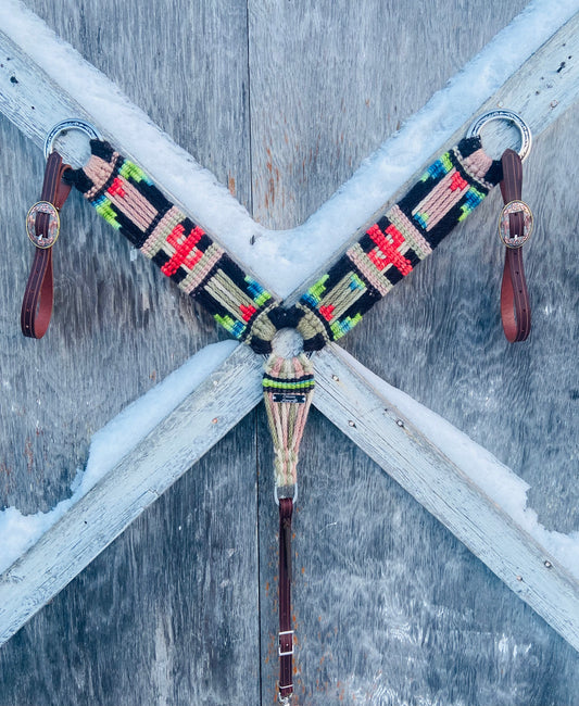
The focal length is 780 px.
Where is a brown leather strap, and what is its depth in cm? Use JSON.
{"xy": [286, 602], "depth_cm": 106.7}
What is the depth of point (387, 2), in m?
1.04
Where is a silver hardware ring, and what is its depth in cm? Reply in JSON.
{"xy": [504, 117], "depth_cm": 98.5}
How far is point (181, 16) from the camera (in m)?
1.04
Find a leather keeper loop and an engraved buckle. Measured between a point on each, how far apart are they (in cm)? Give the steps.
Leather keeper loop: at (514, 250), depth ≈ 101.3 cm
Engraved buckle: at (506, 226), depth ≈ 99.5 cm
Difference across the image ≈ 3.2 cm
Depth difference = 101.3 - 99.5 = 1.8 cm
Straight-line distance = sqrt(difference across the image^2 + depth difference^2) = sqrt(3.2^2 + 1.8^2) = 3.7 cm
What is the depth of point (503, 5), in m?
1.04
